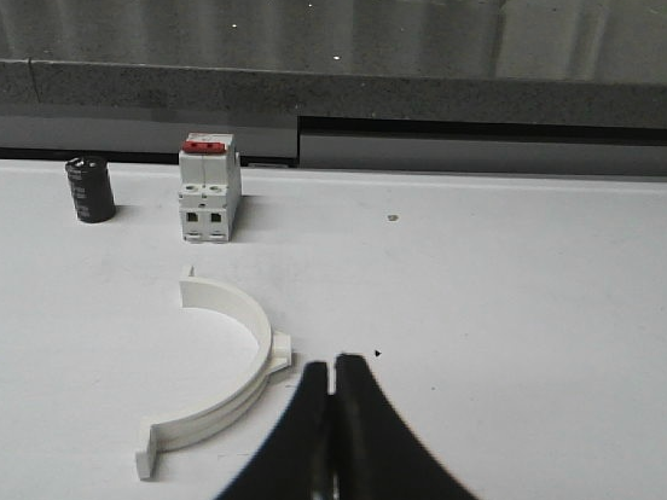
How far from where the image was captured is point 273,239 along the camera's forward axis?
470 millimetres

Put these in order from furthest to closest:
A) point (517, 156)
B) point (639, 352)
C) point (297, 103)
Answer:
point (517, 156), point (297, 103), point (639, 352)

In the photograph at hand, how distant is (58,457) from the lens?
29.5cm

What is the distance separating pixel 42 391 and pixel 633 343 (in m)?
0.354

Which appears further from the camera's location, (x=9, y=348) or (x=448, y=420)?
(x=9, y=348)

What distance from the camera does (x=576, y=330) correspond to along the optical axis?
39.0 centimetres

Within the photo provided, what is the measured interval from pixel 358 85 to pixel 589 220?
23.0 centimetres

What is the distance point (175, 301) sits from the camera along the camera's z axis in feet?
1.319

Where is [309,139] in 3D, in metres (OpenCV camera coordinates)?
(-0.022, -0.104, 0.556)

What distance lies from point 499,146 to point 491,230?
108 mm

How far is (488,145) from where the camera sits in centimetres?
56.0

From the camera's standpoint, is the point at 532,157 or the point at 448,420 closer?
the point at 448,420

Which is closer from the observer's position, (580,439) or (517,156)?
(580,439)

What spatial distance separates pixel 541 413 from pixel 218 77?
0.371 m

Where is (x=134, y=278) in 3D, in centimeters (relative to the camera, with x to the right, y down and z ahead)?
(-14.0, 2.0, 42.1)

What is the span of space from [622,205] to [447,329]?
254 mm

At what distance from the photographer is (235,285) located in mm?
419

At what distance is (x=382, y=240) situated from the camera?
474mm

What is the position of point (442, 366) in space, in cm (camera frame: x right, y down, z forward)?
(6.5, 6.9, 35.6)

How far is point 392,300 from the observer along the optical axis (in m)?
0.409

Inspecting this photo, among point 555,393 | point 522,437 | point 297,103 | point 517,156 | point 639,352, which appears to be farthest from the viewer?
point 517,156

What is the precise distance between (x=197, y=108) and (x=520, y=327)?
33.4 cm

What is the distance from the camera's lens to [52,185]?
53.4 centimetres
